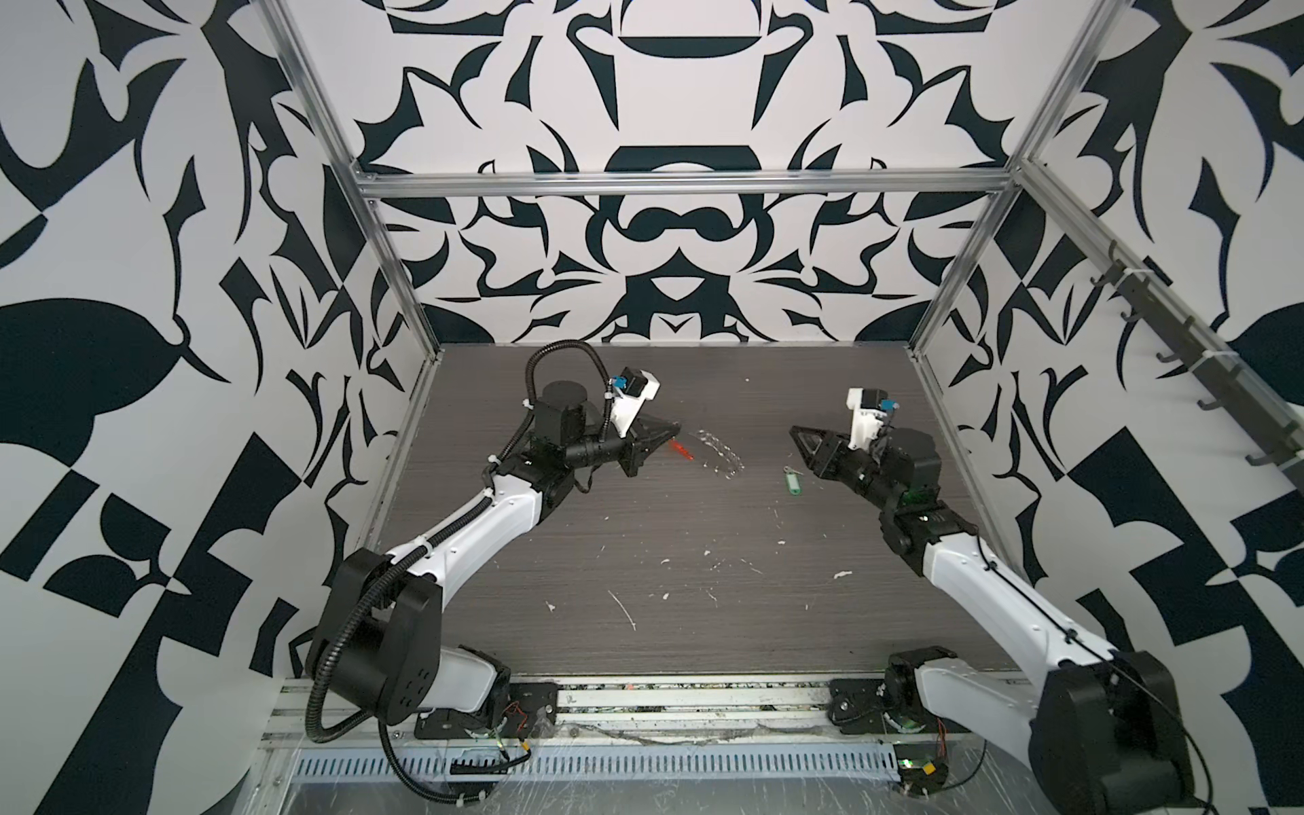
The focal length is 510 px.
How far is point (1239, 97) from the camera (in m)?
0.600
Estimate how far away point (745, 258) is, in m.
1.114
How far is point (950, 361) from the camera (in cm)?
114.9
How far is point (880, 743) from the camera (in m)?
0.734
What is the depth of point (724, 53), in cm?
81.1
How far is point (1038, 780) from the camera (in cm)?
44.9
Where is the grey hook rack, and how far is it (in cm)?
(1147, 305), 66.1 cm
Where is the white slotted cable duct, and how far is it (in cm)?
(594, 763), 71.5 cm
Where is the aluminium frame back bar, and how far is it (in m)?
(363, 184), 0.946 m
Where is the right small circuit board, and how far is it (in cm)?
(923, 769), 71.6 cm
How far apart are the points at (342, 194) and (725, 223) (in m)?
0.727
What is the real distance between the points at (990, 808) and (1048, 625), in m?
0.409
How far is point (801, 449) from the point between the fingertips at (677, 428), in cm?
19.3
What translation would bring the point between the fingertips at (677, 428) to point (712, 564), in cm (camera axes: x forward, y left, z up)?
11.0, -6.7, -24.4
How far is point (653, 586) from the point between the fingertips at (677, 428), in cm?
28.9
